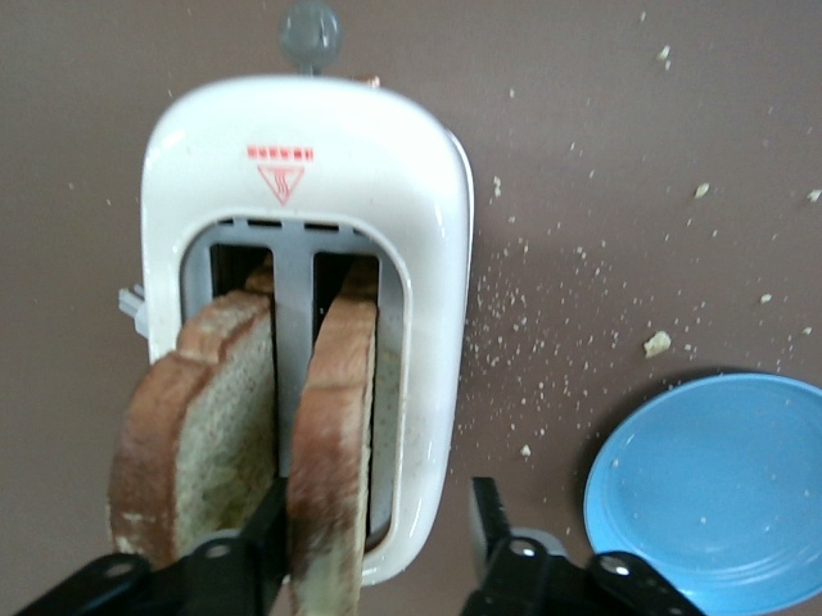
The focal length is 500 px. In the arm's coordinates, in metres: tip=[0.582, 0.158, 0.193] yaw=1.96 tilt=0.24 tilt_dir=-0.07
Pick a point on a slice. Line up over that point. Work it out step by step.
Slice: pixel (332, 424)
Where the gripper would land: (384, 501)
Error right in the image ≈ -0.008 m
Error up in the image ≈ 0.042 m
Image right, in the arm's axes = (cos(yaw), sin(yaw)) = (cos(1.96), sin(1.96)) = (-0.379, 0.925)
Image up, in the arm's axes = (-sin(yaw), cos(yaw)) = (-0.925, -0.379)
Move = error right × image right + error up × image up = -0.008 × (-0.379, 0.925) + 0.042 × (-0.925, -0.379) = (-0.036, -0.023) m
New position = tip + move = (0.582, 0.158) + (-0.036, -0.023) = (0.546, 0.135) m
Distance to move = √((-0.036)² + (-0.023)²) = 0.043 m
Lined up before the move (within 0.02 m)? 0.043 ≥ 0.02, so no
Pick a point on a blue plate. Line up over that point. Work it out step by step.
Blue plate: pixel (707, 481)
Where the gripper would land: (384, 501)
Error right in the image ≈ 0.204 m
Error up in the image ≈ -0.122 m, ignoring height (the point only appears above the landing spot because of the viewpoint)
Image right, in the arm's axes = (cos(yaw), sin(yaw)) = (cos(1.96), sin(1.96)) = (-0.379, 0.925)
Image up, in the arm's axes = (-sin(yaw), cos(yaw)) = (-0.925, -0.379)
Move = error right × image right + error up × image up = 0.204 × (-0.379, 0.925) + (-0.122) × (-0.925, -0.379) = (0.036, 0.235) m
New position = tip + move = (0.582, 0.158) + (0.036, 0.235) = (0.618, 0.393) m
Distance to move = √(0.036² + 0.235²) = 0.238 m
Lined up before the move (within 0.02 m)? 0.238 ≥ 0.02, so no
